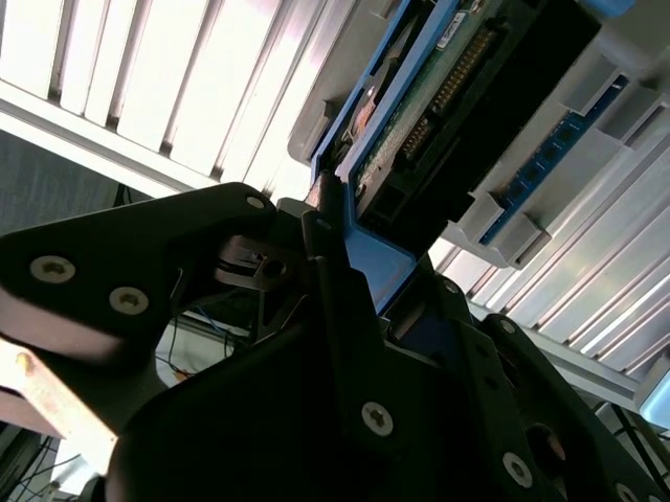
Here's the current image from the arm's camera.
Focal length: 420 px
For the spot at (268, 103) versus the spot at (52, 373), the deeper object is the spot at (268, 103).
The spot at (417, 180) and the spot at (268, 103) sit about 196 millimetres from each other.
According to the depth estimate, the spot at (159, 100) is 286 millimetres from the camera.
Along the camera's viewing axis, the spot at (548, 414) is 99 millimetres out.
